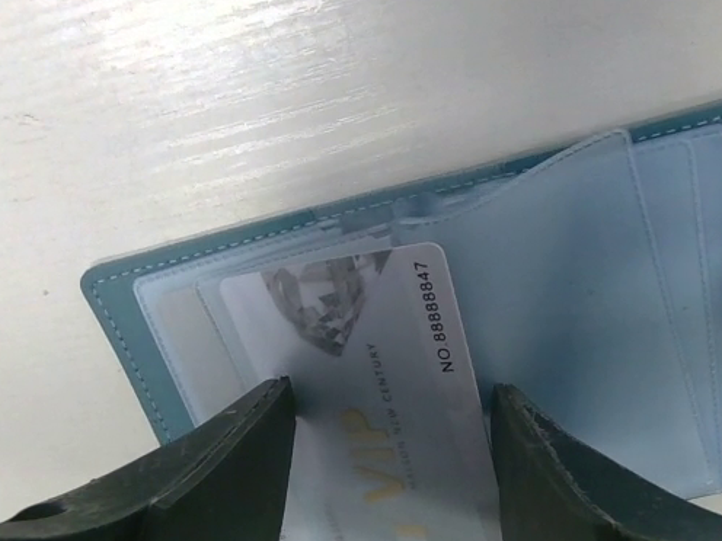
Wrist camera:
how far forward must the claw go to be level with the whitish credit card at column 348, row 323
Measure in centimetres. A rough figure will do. Approx. 1 centimetre.
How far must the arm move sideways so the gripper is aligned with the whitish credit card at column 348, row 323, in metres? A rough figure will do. 0.01 metres to the left, roughly.
